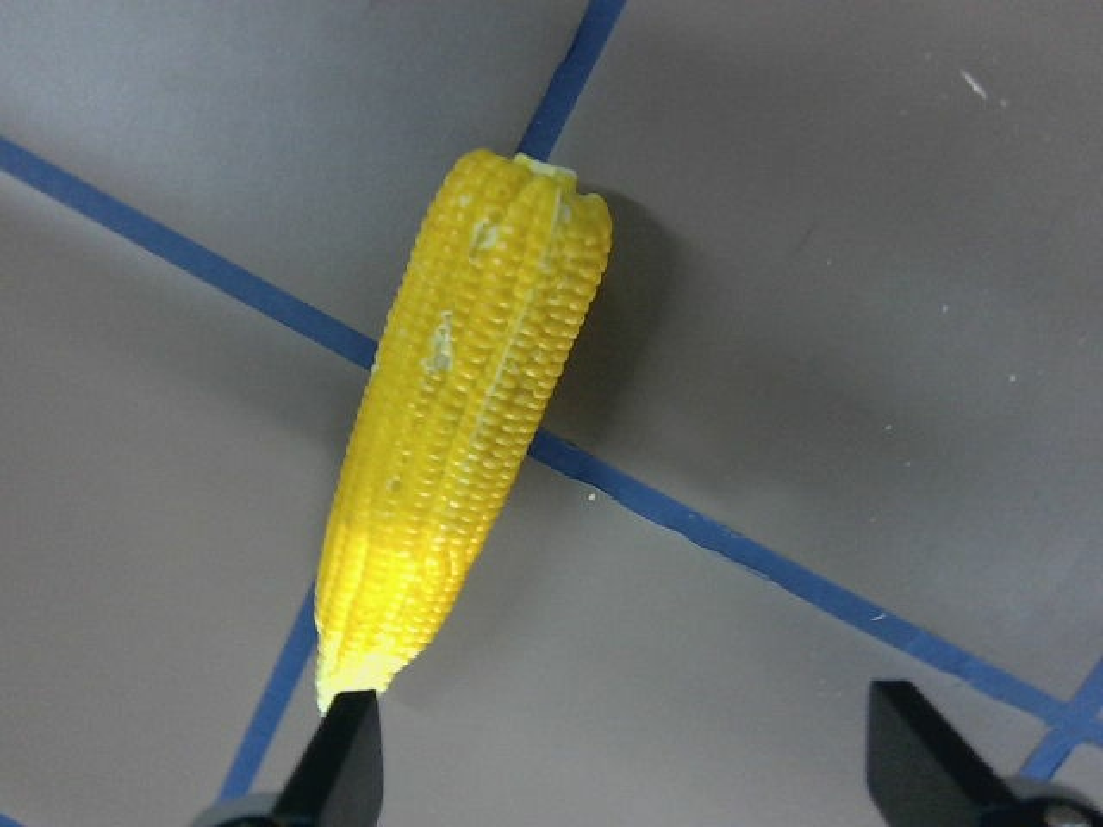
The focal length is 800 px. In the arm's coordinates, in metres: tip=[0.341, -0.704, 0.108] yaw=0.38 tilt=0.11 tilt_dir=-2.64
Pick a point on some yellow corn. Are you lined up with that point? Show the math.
Yellow corn: pixel (510, 250)
Going straight down, the gripper lands at: (630, 548)
Gap right in the picture: about -0.029 m
Gap up in the picture: about 0.095 m
Picture right, in the arm's axes = (cos(yaw), sin(yaw)) = (cos(0.38), sin(0.38)) = (0.929, 0.371)
Picture up, in the arm's axes = (-sin(yaw), cos(yaw)) = (-0.371, 0.929)
Move = gap right * picture right + gap up * picture up = -0.029 * (0.929, 0.371) + 0.095 * (-0.371, 0.929) = (-0.062, 0.077) m
New position = tip + move = (0.341, -0.704) + (-0.062, 0.077) = (0.279, -0.627) m
Length of the move = sqrt((-0.062)^2 + 0.077^2) = 0.099 m
Lined up (within 0.02 m)? 0.099 >= 0.02, so no
